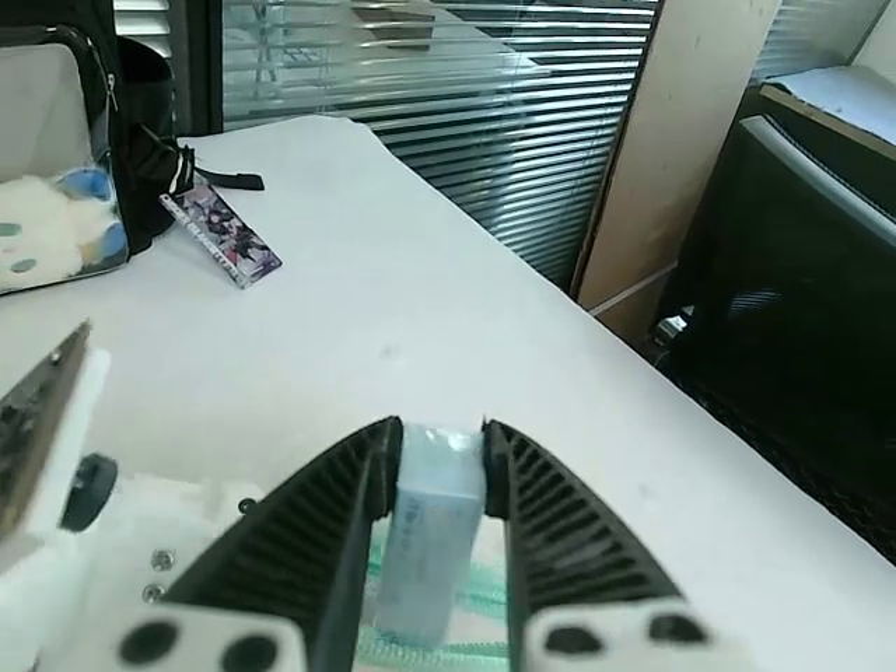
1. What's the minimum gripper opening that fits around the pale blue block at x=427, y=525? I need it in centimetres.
1.8 cm
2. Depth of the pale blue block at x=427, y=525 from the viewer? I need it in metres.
0.130 m
